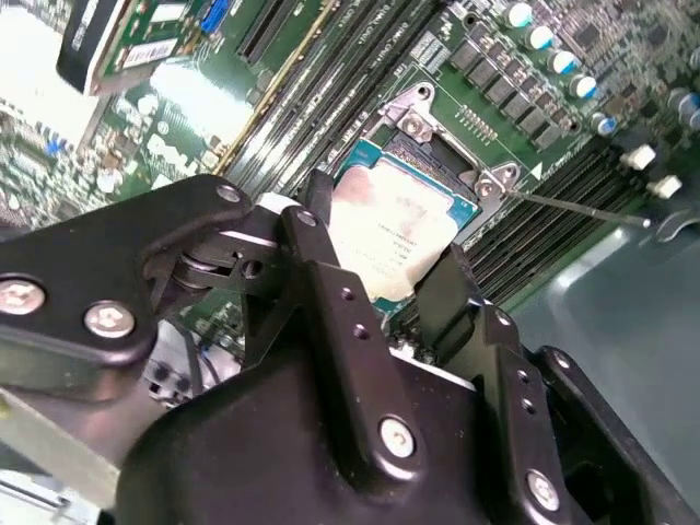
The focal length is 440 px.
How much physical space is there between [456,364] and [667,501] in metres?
0.049

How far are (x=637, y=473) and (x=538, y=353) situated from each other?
0.037 metres

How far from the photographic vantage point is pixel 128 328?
61 millimetres

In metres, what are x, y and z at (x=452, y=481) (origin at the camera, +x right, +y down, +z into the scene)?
(0.016, 0.035, 0.068)

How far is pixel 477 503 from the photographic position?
6.7 cm

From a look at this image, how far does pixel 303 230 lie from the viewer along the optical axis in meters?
0.106

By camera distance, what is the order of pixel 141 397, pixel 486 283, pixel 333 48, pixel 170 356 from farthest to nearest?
pixel 170 356 > pixel 486 283 > pixel 333 48 > pixel 141 397

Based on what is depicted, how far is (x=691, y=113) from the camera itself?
17.8 centimetres

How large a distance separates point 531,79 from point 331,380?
16.8cm

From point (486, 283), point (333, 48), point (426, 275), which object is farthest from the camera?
point (486, 283)

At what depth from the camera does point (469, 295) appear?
12.7cm

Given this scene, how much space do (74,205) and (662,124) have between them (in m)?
0.285

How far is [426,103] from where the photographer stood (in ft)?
0.616

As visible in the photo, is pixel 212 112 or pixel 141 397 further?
pixel 212 112

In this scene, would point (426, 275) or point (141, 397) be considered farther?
point (426, 275)

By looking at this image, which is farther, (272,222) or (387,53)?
(387,53)

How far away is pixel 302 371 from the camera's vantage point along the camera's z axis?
7.3cm

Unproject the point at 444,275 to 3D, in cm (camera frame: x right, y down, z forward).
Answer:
(3.2, 0.5, 14.4)

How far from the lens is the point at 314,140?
0.651ft

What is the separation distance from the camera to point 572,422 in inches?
3.97

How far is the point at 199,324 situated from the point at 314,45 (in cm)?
17.0

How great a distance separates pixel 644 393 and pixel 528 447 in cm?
12.1

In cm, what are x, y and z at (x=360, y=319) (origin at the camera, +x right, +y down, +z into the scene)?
(0.2, 1.1, 8.1)
